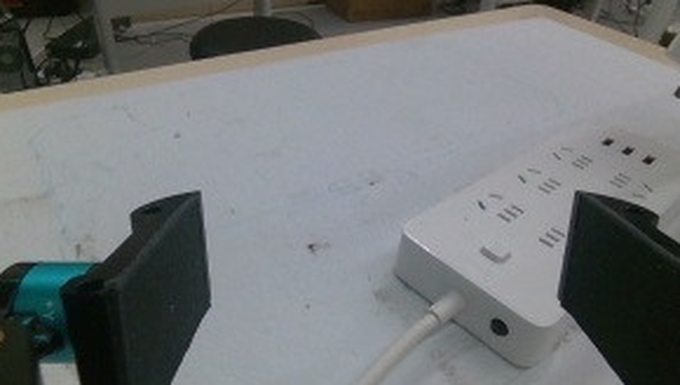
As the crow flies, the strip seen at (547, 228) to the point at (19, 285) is 0.250 m.
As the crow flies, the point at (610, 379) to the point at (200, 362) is 0.188 m.
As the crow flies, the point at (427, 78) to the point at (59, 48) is 2.078 m.
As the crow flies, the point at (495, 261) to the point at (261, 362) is 0.120 m.
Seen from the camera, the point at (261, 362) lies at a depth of 0.226 m.
